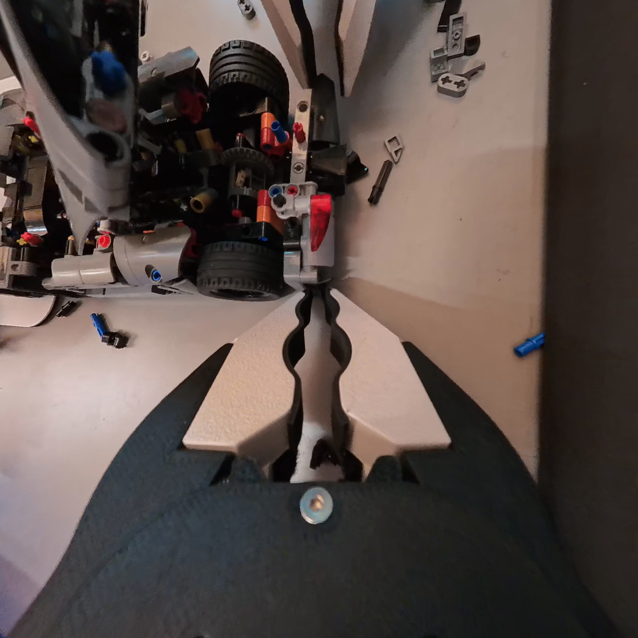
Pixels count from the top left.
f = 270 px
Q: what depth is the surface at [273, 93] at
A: Approximately 0.137 meters.
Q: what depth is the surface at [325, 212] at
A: Approximately 0.106 meters.
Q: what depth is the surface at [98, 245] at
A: Approximately 0.135 meters.
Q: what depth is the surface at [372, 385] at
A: Approximately 0.078 meters.
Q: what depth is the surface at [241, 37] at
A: Approximately 0.184 meters.
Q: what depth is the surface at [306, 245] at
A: Approximately 0.123 meters.
